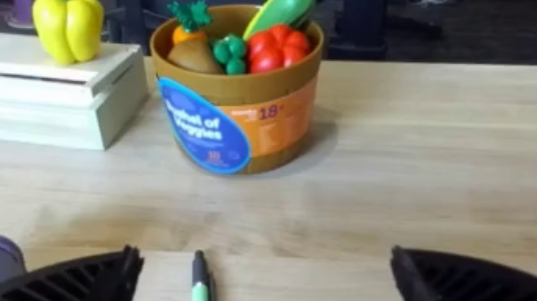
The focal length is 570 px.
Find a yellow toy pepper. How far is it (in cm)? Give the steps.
Pixel: (69, 13)
Edge pixels: (37, 34), (102, 15)
Apparent size = √((102 − 37)² + (34 − 15)²) = 68 px
Actual size ≈ 5.7 cm
Depth = focal length × actual size ÷ apparent size = 570 × 5.7 ÷ 68 = 47.8 cm
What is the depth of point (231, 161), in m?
0.457
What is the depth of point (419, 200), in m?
0.449
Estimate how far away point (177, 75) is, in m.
0.413
